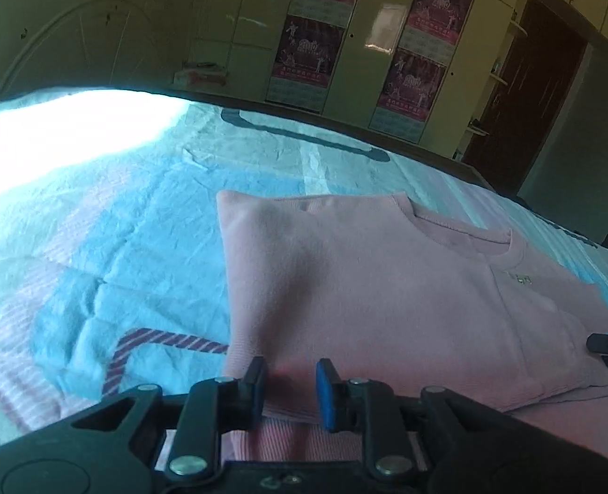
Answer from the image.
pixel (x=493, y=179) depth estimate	126.9 inches
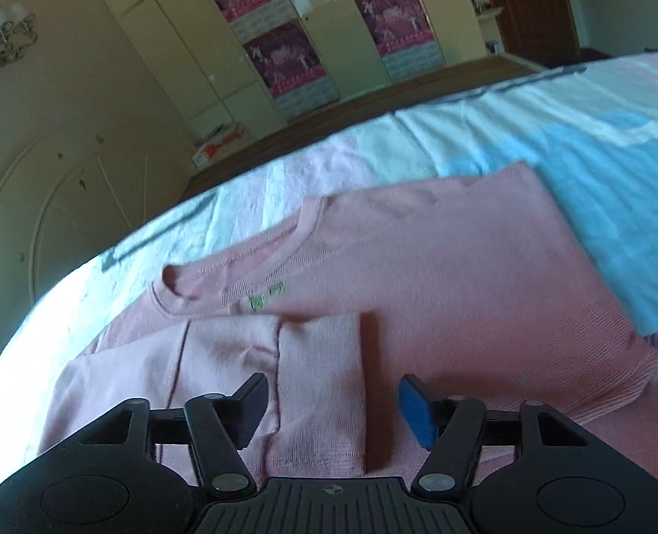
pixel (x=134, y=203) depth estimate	57.6 inches
